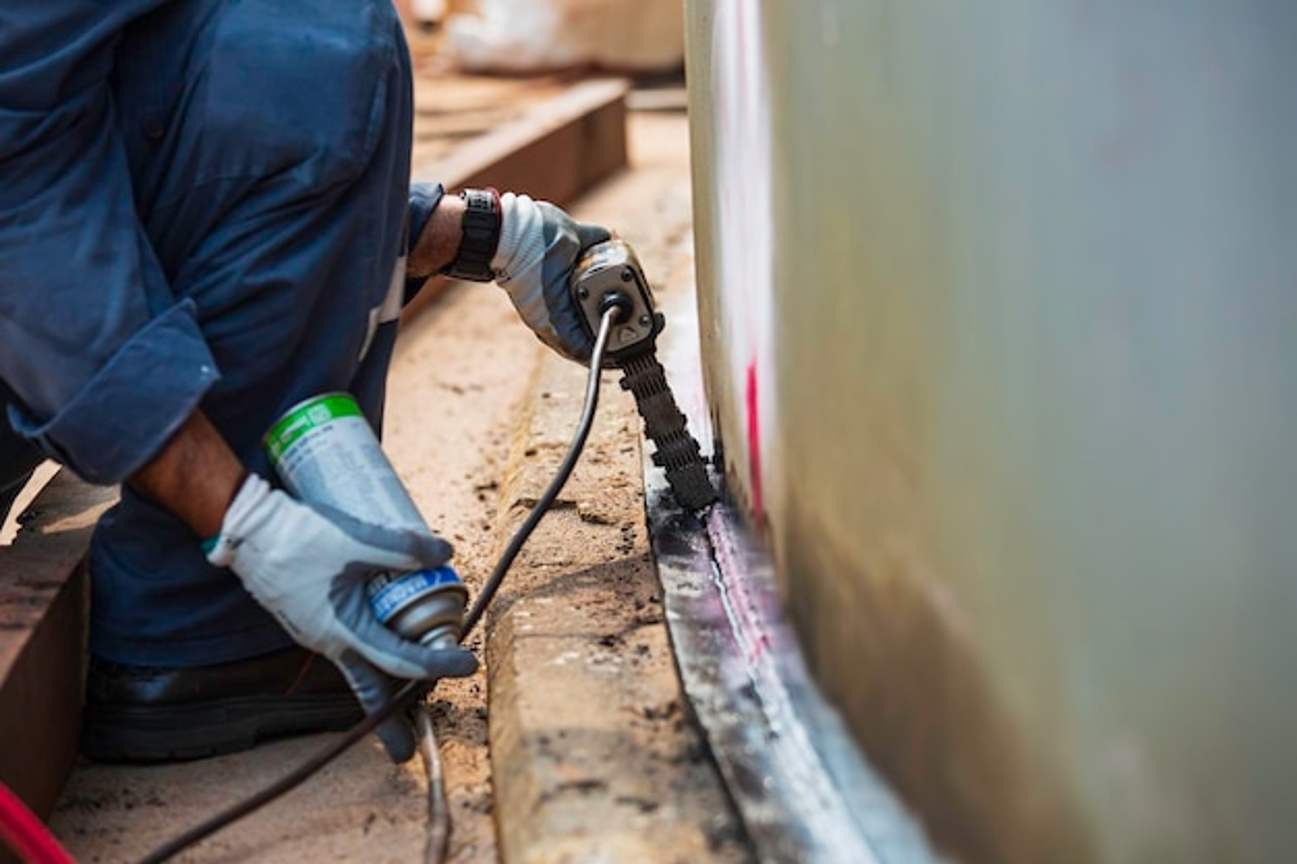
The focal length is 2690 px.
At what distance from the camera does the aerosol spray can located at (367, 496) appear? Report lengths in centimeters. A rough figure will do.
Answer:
179 cm
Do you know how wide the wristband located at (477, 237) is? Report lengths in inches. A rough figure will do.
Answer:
1 in
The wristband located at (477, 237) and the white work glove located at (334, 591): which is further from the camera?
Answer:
the wristband
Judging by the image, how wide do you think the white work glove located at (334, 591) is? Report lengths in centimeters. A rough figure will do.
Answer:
11 cm
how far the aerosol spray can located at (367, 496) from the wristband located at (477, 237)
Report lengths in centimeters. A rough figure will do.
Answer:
32 cm
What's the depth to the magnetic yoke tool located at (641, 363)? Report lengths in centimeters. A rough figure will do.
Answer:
205 cm
